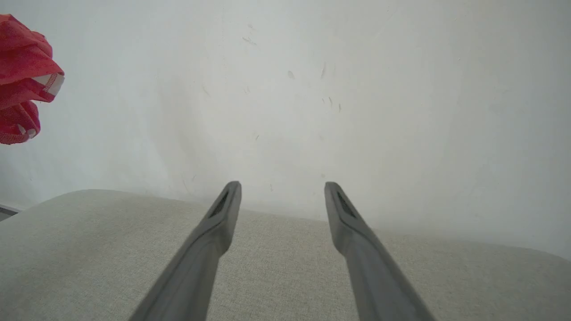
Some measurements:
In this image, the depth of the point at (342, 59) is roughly 38.6 cm.
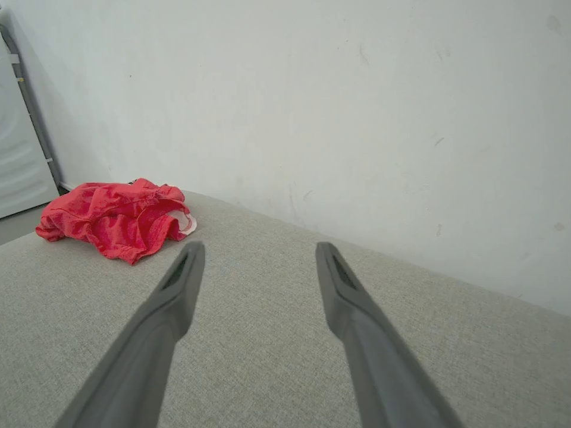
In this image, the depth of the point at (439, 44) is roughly 35.0 cm.
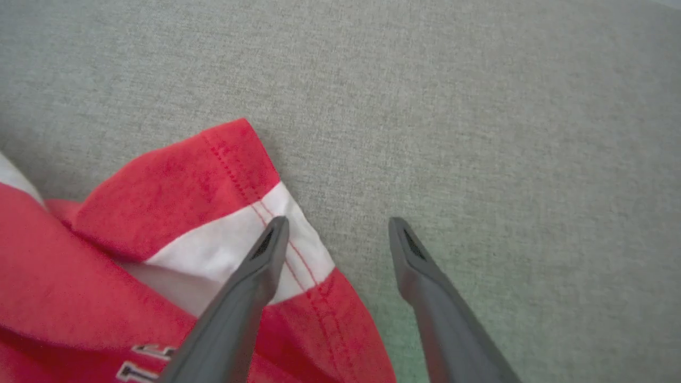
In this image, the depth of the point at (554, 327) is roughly 10.2 cm.
